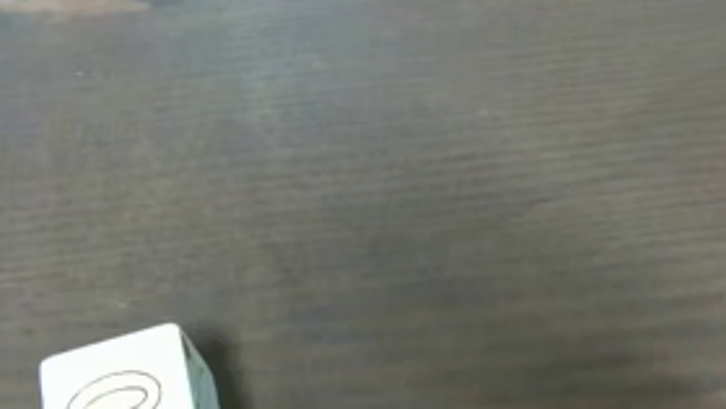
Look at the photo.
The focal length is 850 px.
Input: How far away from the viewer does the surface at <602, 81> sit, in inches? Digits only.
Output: 10.1
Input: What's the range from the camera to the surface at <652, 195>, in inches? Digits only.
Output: 9.1
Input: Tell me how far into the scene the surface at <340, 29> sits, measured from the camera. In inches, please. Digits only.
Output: 11.1
